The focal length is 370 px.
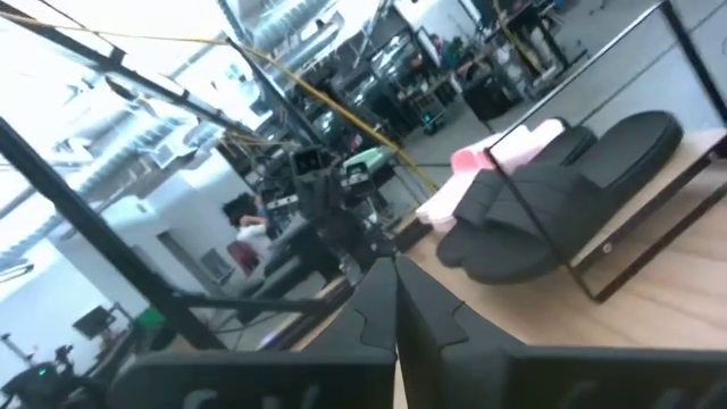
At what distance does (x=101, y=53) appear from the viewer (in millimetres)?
2164

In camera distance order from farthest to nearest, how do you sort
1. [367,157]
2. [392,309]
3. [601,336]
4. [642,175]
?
[367,157], [642,175], [601,336], [392,309]

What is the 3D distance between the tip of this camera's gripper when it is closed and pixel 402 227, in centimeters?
73.9

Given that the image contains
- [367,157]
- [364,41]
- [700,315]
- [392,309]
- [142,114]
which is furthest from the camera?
[364,41]

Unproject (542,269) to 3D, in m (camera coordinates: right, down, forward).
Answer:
(0.163, 0.057, 0.332)

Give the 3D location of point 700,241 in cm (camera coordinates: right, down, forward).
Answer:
(29.0, 3.0, 31.2)

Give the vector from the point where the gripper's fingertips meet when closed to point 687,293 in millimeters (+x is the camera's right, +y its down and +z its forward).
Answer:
(242, 49, 174)

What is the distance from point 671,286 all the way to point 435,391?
0.333 m

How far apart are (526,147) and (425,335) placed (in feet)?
1.759

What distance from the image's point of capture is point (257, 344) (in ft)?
2.796

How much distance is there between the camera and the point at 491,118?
16.532 ft

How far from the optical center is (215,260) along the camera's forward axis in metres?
5.538

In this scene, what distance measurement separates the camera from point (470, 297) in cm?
47.8

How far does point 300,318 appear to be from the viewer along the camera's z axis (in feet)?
2.686

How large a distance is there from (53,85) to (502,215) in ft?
13.762

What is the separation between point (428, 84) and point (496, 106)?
108.6 cm

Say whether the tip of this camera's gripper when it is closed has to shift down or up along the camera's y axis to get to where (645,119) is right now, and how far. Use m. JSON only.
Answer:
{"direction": "up", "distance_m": 0.108}

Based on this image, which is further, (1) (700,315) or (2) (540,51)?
(2) (540,51)

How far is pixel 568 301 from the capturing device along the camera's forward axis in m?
0.358

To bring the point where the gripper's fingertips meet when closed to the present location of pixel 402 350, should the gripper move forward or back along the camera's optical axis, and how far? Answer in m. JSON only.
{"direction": "back", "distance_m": 0.023}

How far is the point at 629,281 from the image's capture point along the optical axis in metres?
0.327

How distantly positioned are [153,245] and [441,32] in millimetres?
5156

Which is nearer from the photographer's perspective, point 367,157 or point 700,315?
point 700,315

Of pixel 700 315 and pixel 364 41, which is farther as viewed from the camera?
pixel 364 41

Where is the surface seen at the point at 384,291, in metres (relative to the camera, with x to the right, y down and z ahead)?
(0.005, 0.019, 0.081)

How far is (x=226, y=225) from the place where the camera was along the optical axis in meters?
5.510

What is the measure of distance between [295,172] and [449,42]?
17.415 ft
